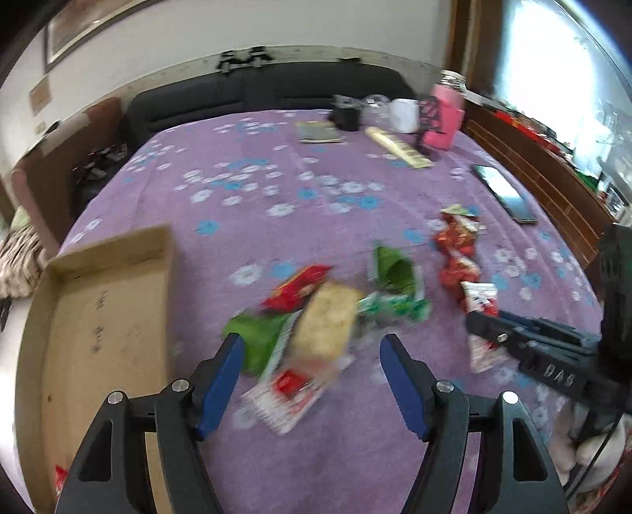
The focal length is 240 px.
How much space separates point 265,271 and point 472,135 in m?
1.403

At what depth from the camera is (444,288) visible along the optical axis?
0.209 metres

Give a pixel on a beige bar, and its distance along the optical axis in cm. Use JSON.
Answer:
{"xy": [325, 324], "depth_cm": 16.6}

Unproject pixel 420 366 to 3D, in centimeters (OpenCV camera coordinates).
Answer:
(4.4, 3.8, 8.6)

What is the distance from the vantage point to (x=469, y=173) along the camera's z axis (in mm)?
357

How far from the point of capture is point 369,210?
273 millimetres

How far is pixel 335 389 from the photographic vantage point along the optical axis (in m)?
0.155

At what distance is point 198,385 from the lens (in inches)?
2.88

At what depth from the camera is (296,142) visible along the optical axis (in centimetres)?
39.1

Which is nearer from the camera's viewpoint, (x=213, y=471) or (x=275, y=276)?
(x=213, y=471)

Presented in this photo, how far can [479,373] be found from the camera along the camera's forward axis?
0.156m

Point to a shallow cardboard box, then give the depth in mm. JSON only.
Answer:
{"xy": [106, 316], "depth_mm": 169}

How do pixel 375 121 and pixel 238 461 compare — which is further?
pixel 375 121

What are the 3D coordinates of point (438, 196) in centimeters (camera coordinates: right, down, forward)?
(18.2, -11.0, 30.5)

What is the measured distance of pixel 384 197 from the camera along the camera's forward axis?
292mm

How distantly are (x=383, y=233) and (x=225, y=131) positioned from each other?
42.8 cm

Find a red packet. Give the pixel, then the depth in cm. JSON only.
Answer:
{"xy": [295, 289], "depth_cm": 18.0}

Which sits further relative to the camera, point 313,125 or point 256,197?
point 313,125

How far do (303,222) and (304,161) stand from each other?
145 mm
